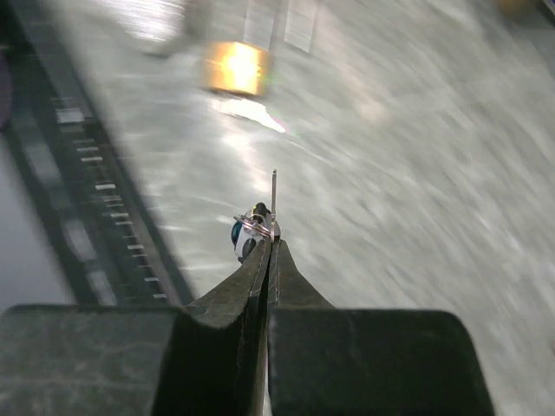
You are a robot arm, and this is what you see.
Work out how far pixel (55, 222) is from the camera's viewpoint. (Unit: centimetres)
Close to 40.9 cm.

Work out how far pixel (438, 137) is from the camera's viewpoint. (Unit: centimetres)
Close to 29.4 cm.

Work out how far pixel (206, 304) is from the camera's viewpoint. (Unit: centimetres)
Close to 7.9 cm.

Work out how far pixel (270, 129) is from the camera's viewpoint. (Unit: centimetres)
Close to 33.5 cm.

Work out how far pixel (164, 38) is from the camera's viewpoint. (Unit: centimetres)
Close to 35.1 cm.

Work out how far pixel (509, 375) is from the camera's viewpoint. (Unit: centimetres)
Close to 28.5 cm.

